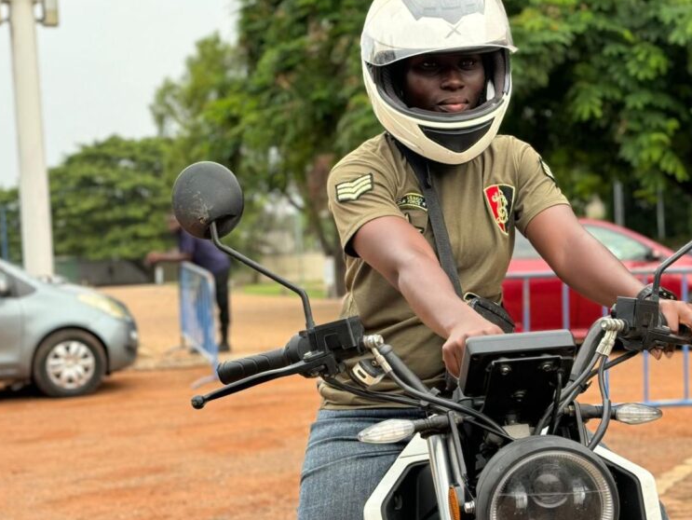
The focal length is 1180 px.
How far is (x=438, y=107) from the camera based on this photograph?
272cm

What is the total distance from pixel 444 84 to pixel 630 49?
1469 cm

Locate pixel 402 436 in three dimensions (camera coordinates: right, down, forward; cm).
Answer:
(10, 32, 216)

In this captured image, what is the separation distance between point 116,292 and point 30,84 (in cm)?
3165

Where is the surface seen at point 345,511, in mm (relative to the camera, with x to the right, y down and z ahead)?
(-2, 534, 2511)

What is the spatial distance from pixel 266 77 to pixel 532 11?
5097 millimetres

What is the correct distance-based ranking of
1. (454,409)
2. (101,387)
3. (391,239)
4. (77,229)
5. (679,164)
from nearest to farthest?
(454,409) → (391,239) → (101,387) → (679,164) → (77,229)

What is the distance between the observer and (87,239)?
60811mm

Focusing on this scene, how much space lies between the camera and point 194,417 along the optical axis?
10.2 m

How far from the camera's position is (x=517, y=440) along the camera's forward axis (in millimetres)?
1987

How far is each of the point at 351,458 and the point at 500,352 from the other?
0.72m

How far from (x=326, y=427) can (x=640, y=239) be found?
40.0 feet

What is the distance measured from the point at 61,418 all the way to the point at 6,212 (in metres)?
16.6

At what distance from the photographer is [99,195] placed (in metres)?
63.1

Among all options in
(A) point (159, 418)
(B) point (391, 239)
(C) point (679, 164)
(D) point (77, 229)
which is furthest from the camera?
(D) point (77, 229)

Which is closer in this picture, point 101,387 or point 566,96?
point 101,387

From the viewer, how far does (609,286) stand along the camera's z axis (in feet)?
8.92

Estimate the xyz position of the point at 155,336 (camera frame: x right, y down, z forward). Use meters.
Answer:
(-3.06, 1.23, 19.02)

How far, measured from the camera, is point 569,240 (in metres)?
2.82

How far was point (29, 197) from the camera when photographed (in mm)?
14936

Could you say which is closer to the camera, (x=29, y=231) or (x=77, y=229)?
(x=29, y=231)

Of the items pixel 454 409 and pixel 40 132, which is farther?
pixel 40 132

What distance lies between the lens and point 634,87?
16893mm
